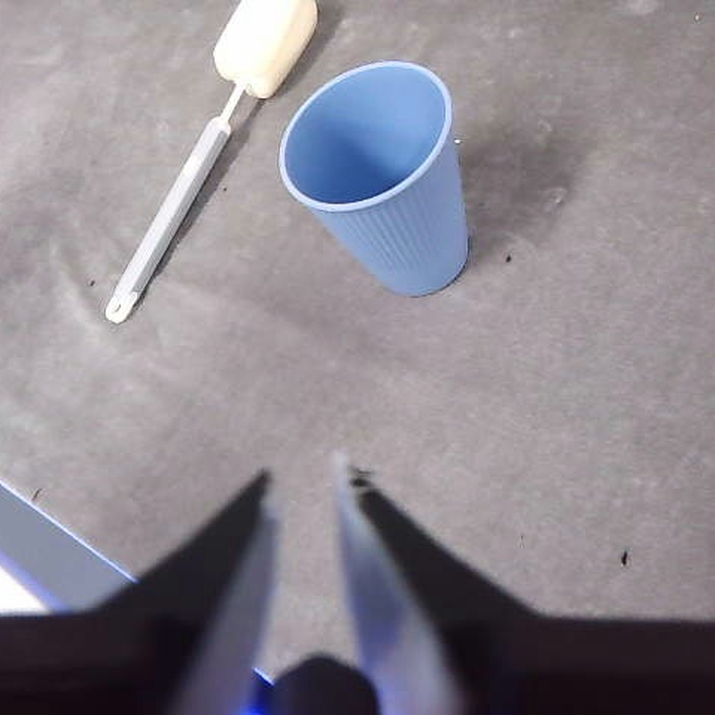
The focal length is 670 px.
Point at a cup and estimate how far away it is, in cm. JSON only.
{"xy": [367, 149], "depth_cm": 35.9}
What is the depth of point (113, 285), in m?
0.491
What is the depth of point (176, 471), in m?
0.405
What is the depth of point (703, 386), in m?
0.309
